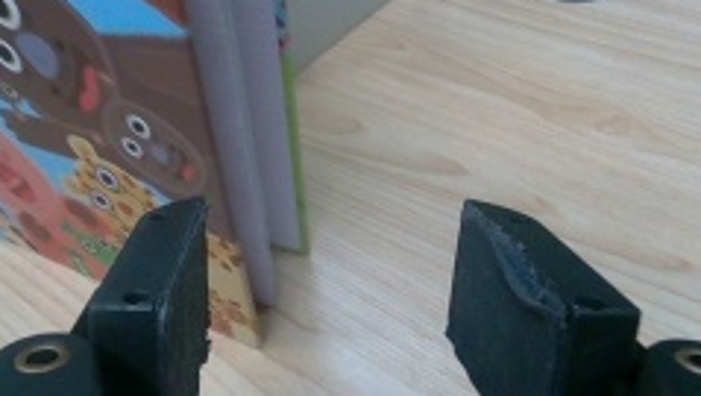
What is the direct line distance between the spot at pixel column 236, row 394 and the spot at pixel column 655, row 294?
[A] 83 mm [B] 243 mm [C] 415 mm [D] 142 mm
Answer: [D] 142 mm
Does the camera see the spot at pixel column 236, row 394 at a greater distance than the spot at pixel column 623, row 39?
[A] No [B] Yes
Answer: [A] No
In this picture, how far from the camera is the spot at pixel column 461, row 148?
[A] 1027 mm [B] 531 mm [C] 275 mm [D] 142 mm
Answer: [C] 275 mm
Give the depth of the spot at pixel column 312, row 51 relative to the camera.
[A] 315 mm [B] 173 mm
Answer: [A] 315 mm
